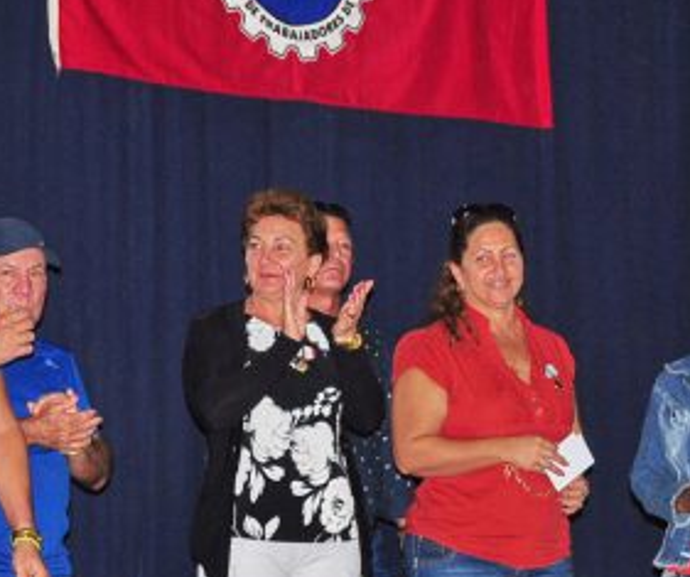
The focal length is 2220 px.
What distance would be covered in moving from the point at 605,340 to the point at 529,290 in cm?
31

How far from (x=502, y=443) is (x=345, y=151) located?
1.64 meters

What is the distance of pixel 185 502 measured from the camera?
5901 mm

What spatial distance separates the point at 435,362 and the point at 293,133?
1392 mm

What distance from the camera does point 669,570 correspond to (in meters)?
4.88

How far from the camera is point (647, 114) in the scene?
6932mm

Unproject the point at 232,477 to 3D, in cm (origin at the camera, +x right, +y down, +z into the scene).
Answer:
(-24, 41, 480)

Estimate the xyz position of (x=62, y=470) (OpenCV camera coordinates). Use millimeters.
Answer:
(-609, 391, 4773)

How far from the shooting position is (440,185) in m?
6.47

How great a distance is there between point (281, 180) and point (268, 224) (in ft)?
4.23

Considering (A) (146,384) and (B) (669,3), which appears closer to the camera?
(A) (146,384)

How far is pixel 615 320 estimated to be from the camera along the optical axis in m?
6.77

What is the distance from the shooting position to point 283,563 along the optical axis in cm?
479

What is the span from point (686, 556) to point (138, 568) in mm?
1624

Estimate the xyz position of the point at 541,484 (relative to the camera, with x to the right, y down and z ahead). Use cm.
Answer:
(44, 44, 497)

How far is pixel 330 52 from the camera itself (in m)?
6.25

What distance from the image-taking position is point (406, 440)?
4957 mm

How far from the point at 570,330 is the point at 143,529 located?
1.57 metres

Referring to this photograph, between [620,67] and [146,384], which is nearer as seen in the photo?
[146,384]

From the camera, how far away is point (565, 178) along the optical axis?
676 cm
